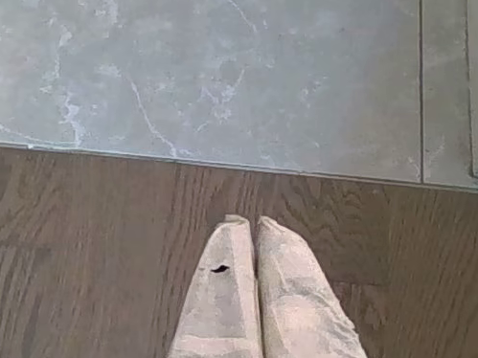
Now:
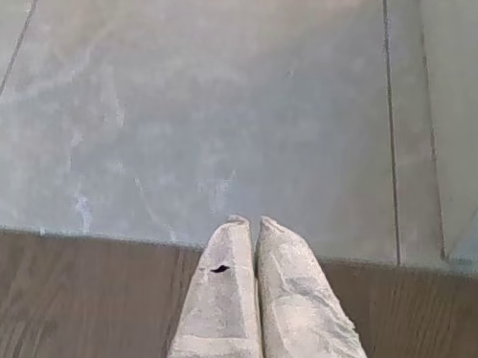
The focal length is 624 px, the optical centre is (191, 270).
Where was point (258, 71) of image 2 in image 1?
out of view
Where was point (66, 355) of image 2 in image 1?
[61, 284]
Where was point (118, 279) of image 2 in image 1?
[115, 199]
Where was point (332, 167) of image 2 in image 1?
[352, 69]
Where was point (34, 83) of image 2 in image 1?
out of view
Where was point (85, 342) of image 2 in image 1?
[81, 269]
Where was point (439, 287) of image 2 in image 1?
[464, 208]
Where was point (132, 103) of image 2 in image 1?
out of view
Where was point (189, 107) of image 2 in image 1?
out of view
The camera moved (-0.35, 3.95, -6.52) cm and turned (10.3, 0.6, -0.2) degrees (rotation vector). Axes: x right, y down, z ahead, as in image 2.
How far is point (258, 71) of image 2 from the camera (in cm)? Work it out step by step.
In image 1: out of view, so can't triangulate
Depth ≈ 103.3 cm
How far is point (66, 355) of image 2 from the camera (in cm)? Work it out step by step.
In image 1: (61, 284)
Lens distortion: small
Corrected for the turn = (61, 284) rotated by (-10.3, -0.6, 0.2) degrees = (51, 398)
Shift in y = 398 - 355 = 43 px
Pixels from centre = 398 - 270 = 128 px
Depth = (focal length * move down - pixels from centre * move ahead) / shift = (624 * 3.95 - 128 * (-6.52)) / 43 = (2464.8 - (-834.56)) / 43 = 3299.36 / 43 = 76.7 cm
